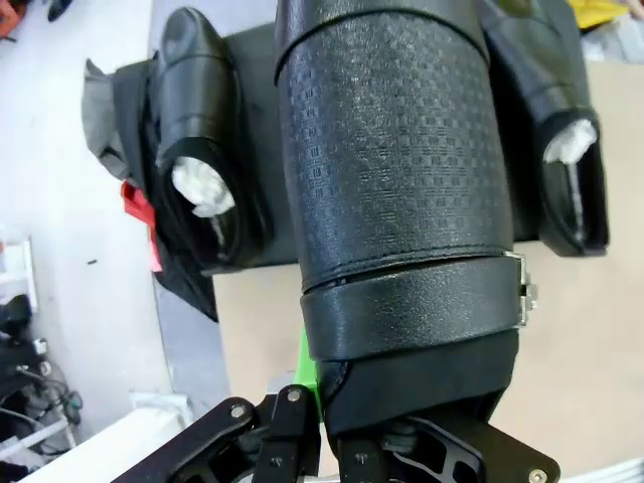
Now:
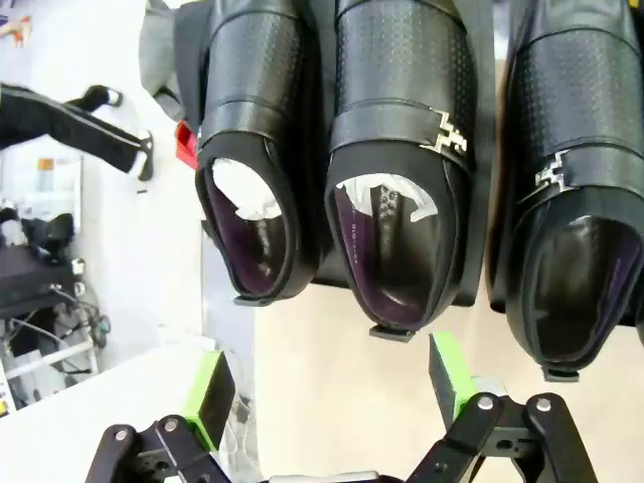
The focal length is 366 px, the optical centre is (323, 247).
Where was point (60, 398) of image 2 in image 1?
[47, 472]
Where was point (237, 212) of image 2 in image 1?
[194, 211]
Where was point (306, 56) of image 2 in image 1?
[232, 84]
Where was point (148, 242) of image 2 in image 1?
[105, 310]
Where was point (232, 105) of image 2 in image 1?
[184, 121]
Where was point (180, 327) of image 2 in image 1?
[150, 389]
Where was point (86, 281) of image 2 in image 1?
[50, 359]
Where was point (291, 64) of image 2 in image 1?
[222, 90]
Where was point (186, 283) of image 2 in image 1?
[148, 344]
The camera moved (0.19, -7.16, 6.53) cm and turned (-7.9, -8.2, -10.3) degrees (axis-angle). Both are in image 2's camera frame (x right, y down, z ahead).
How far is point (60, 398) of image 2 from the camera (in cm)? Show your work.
Match in image 1: (47, 472)
Lens distortion: too large to triangulate
Estimated depth ≈ 113.4 cm
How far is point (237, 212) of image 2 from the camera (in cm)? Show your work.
Match in image 1: (194, 211)
Lens distortion: too large to triangulate
Estimated depth ≈ 27.1 cm
